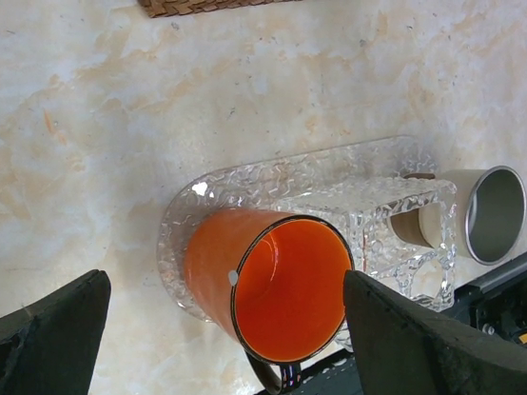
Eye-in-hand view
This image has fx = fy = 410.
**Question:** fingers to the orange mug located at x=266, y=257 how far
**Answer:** 0.17 meters

